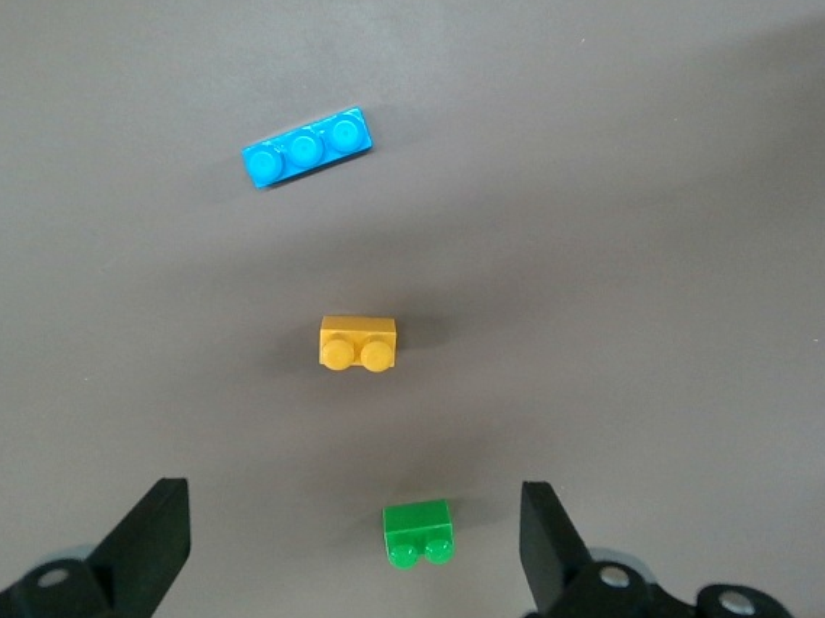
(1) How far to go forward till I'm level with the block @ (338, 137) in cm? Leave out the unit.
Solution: 25.4
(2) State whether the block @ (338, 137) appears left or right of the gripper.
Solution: left
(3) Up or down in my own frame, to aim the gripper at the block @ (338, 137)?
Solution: up
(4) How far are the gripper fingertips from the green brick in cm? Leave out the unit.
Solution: 38.5
